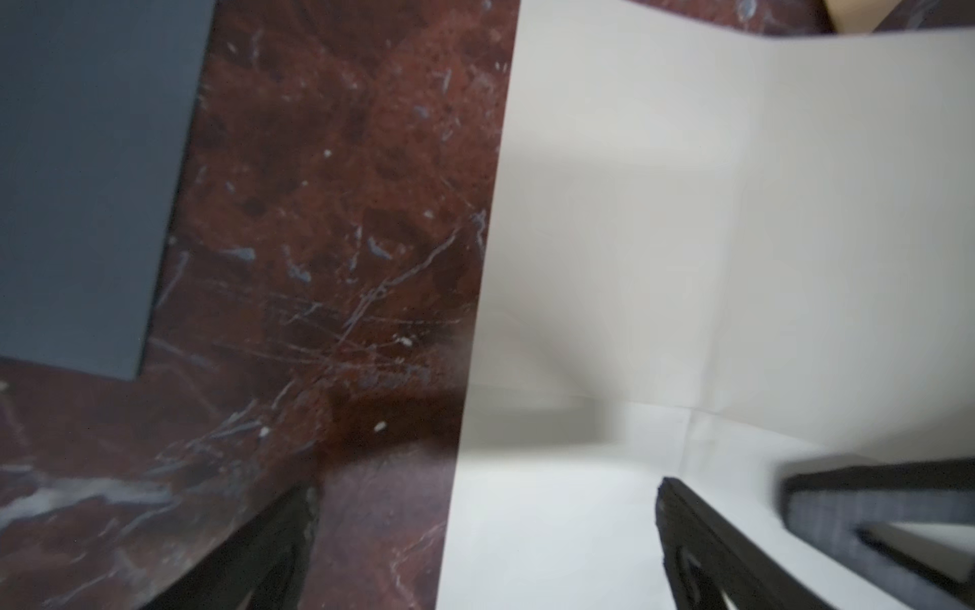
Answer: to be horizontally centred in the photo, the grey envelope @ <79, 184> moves right.
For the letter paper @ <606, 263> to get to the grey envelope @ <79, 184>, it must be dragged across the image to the left.
